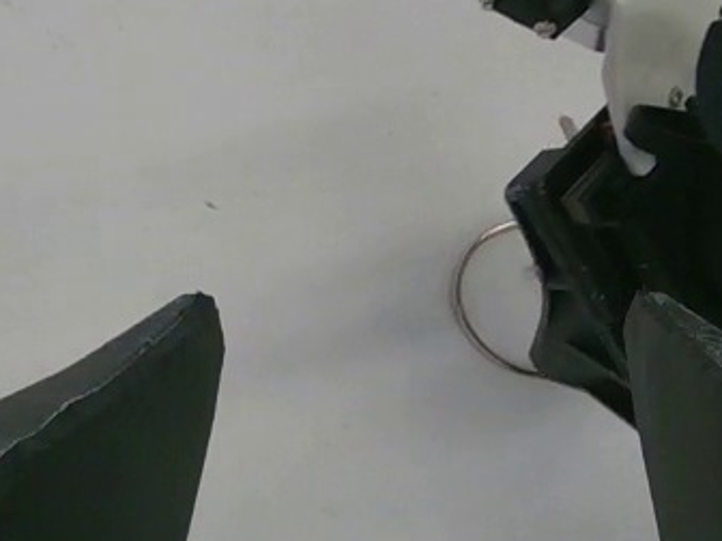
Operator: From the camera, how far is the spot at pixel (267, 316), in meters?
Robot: The estimated depth of the spot at pixel (267, 316) from the camera is 0.438 meters.
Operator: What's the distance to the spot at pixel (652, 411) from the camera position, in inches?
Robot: The distance from the camera to the spot at pixel (652, 411) is 5.2 inches.
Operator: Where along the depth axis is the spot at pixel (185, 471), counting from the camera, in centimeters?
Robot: In this image, the depth of the spot at pixel (185, 471) is roughly 13.0 centimeters.
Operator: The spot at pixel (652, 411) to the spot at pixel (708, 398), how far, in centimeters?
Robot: The spot at pixel (652, 411) and the spot at pixel (708, 398) sit about 2.7 centimeters from each other.
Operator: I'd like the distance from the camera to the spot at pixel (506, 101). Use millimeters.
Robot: The spot at pixel (506, 101) has a depth from the camera of 498 millimeters.
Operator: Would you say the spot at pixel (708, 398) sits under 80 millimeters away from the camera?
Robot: Nope
